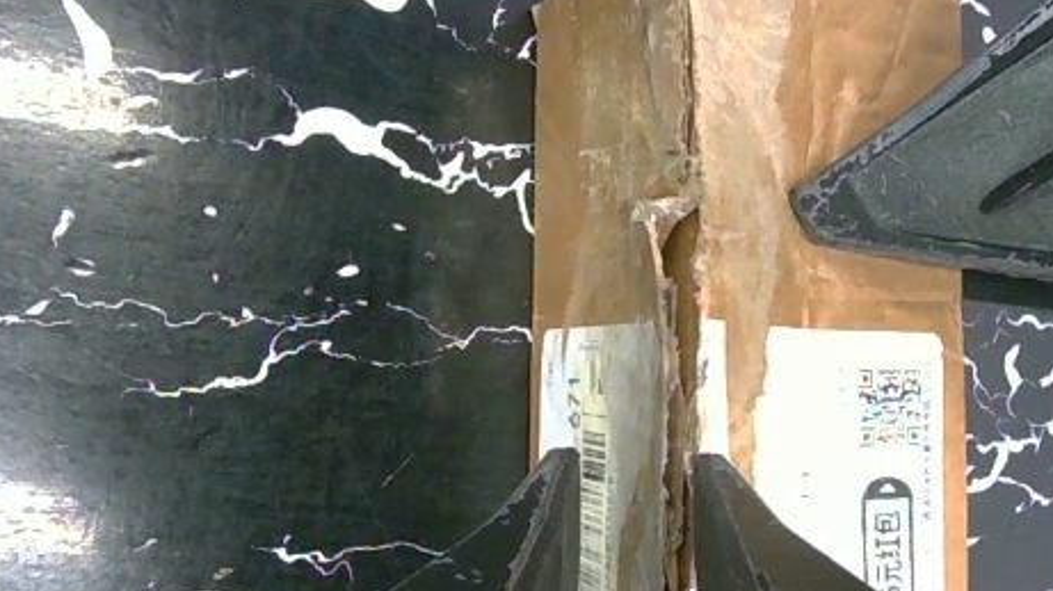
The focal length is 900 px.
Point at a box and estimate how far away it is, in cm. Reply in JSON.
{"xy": [743, 33], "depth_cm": 16.4}
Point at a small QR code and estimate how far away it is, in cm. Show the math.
Location: (891, 393)
Opposite edges: (891, 370), (891, 443)
Size in pixels = 443 - 370 = 73 px
True size ≈ 1.5 cm
Depth = focal length * true size / size in pixels = 900 * 1.5 / 73 = 18.5 cm
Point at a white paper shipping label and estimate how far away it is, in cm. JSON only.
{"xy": [601, 398], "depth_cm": 18.1}
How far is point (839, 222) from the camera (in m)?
0.17
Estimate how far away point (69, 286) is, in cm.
17.2
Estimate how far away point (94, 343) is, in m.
0.17
